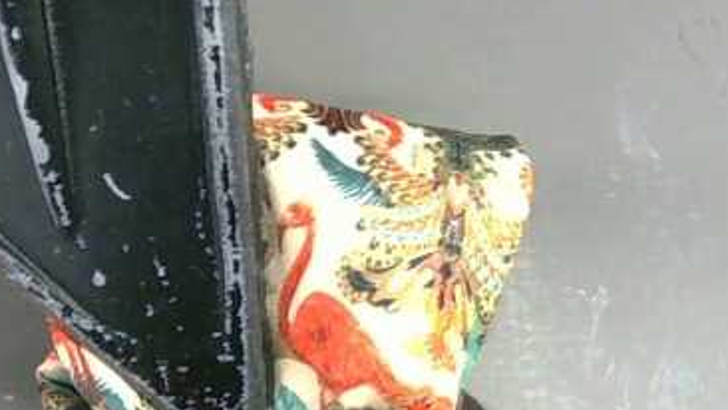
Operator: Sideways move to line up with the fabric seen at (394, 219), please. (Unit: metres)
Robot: 0.015 metres right to line up with the fabric.
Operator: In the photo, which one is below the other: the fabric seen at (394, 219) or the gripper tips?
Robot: The gripper tips appear below the fabric seen at (394, 219) in the photo.
